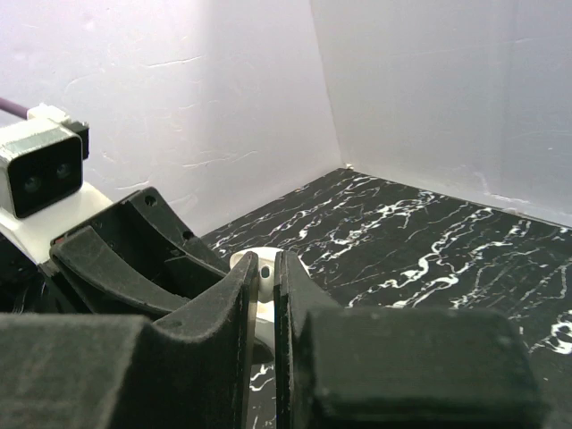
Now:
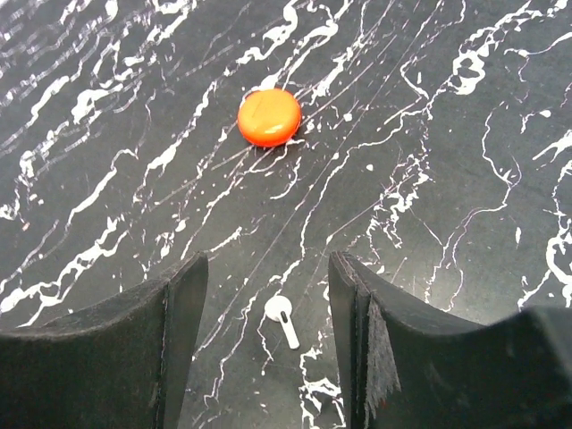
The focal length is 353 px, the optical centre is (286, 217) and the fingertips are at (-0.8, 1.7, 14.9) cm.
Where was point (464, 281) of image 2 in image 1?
out of view
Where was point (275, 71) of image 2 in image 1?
[405, 298]
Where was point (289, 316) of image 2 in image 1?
out of view
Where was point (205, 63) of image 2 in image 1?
[356, 280]
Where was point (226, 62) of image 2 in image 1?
[371, 283]
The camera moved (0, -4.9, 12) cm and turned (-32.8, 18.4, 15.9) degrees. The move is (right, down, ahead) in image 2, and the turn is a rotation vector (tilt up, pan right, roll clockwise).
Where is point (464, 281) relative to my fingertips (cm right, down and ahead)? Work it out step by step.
Match in image 1: out of view, so can't triangulate
Estimated depth: about 21.0 cm
Right of the camera = (x - centre x) * depth / focal length = (464 - 286) * 21.0 / 353 = 10.6 cm
Down from the camera = (y - centre y) * depth / focal length = (281 - 217) * 21.0 / 353 = 3.8 cm
Offset = (right, down, depth) - fingertips = (10.6, 3.8, 21.0) - (-0.8, 1.7, 14.9) = (11.4, 2.1, 6.1) cm
Between the fingers? no
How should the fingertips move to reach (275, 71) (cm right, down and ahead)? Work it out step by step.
Match in image 1: (405, 298)
Lens distortion: small
With the camera's turn undone = (405, 298) rotated by (32.8, -18.4, -15.9) degrees = (277, 71)
Parallax in x = 277 - 275 = 2 px, too small to triangulate
Estimated depth: about 31.0 cm
Right of the camera: about -1.0 cm
Down from the camera: about -13.0 cm
Offset = (right, down, depth) - fingertips = (-1.0, -13.0, 31.0) - (-0.8, 1.7, 14.9) = (-0.2, -14.7, 16.1) cm
Between the fingers? no
